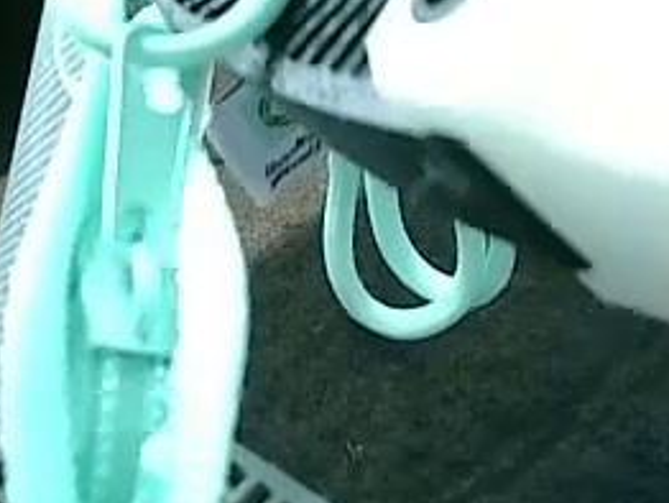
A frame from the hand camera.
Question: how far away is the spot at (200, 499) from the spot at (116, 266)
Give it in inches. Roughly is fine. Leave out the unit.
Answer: 1

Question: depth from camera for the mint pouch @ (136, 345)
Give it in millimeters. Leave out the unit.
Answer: 107

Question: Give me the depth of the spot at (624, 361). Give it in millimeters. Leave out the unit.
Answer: 283

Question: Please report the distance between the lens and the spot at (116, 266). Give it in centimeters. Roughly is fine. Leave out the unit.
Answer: 11

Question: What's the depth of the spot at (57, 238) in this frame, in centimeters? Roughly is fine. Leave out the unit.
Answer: 11

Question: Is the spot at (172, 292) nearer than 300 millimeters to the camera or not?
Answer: Yes.

